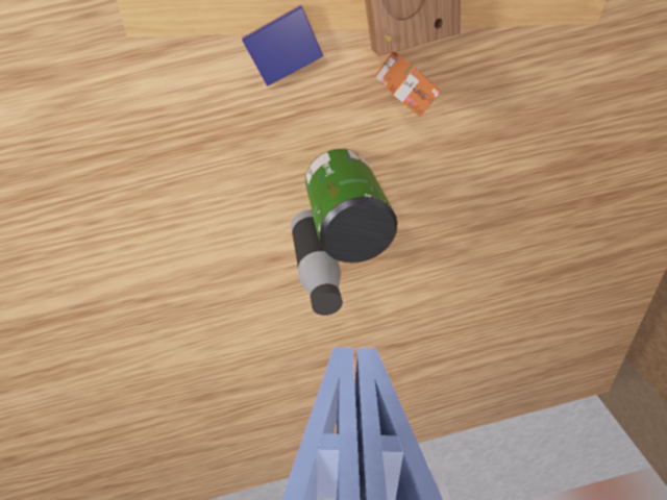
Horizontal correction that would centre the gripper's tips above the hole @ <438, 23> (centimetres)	15 cm
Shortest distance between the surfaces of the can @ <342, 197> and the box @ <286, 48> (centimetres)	9 cm
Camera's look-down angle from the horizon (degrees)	51 degrees
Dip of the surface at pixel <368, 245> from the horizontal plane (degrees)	0 degrees
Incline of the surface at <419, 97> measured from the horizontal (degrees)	0 degrees
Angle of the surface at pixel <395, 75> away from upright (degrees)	0 degrees
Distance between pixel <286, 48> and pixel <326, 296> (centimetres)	22 cm
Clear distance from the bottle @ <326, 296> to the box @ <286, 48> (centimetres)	15 cm
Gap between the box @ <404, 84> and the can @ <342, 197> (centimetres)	7 cm
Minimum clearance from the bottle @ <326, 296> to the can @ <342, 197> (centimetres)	1 cm
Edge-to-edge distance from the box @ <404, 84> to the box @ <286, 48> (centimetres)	6 cm
